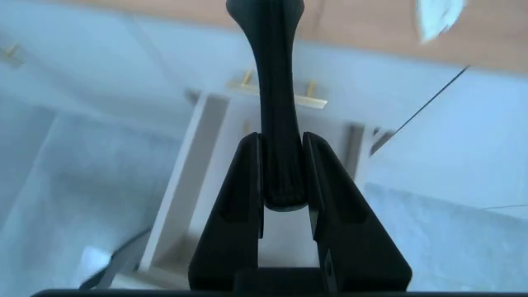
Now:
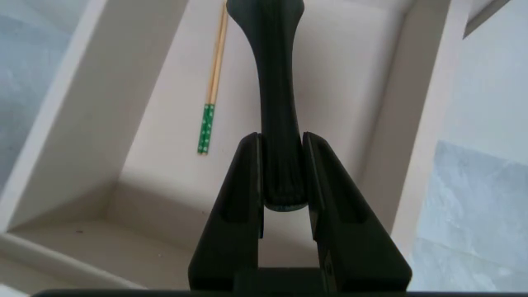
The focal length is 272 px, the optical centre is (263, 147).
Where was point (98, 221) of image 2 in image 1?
[179, 260]
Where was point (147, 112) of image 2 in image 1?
[203, 190]
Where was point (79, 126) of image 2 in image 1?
[177, 207]
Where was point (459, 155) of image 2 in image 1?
[422, 198]
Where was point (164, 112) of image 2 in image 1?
[214, 190]
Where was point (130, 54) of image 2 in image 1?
[198, 162]
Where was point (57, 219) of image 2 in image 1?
[164, 260]
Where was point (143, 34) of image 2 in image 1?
[204, 149]
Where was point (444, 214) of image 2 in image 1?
[416, 245]
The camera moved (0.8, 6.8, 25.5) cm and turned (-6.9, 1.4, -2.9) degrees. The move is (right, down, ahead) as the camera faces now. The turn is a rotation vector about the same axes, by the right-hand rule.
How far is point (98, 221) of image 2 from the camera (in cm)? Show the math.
In image 1: (179, 260)
Lens distortion: small
Corrected for the turn = (179, 260) rotated by (6.9, -1.4, 2.9) degrees = (171, 220)
Parallax in x = 171 − 98 = 73 px
Pixels from centre = 171 − 263 = -92 px
Depth = (focal length × move right − pixels from centre × move ahead) ÷ parallax = (272 × 0.8 − (-92) × 25.5) ÷ 73 = (217.6 − (-2346)) ÷ 73 = 2563.6 ÷ 73 = 35.1 cm
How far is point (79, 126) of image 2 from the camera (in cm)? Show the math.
In image 1: (177, 207)
Lens distortion: small
Corrected for the turn = (177, 207) rotated by (6.9, -1.4, 2.9) degrees = (169, 169)
Parallax in x = 169 − 79 = 90 px
Pixels from centre = 169 − 263 = -94 px
Depth = (focal length × move right − pixels from centre × move ahead) ÷ parallax = (272 × 0.8 − (-94) × 25.5) ÷ 90 = (217.6 − (-2397)) ÷ 90 = 2614.6 ÷ 90 = 29.1 cm
